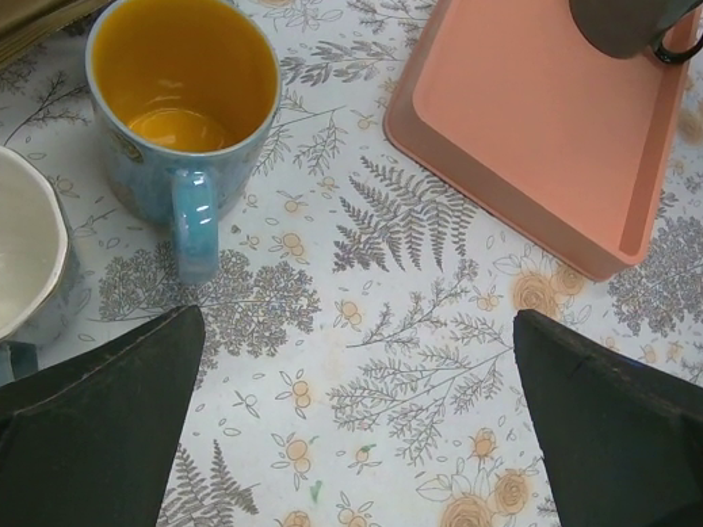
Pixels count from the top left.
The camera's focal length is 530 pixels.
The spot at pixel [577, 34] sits 0.47 m from the camera.
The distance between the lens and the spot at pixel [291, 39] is 0.39 m.
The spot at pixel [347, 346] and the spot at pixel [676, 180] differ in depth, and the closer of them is the spot at pixel [347, 346].
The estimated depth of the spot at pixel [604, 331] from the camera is 0.43 m.
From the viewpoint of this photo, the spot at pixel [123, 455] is 0.10 m away.
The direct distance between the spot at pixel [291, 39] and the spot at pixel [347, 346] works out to 0.23 m.
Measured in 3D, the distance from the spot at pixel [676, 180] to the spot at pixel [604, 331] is 0.18 m.
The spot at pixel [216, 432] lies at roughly 0.31 m from the camera.
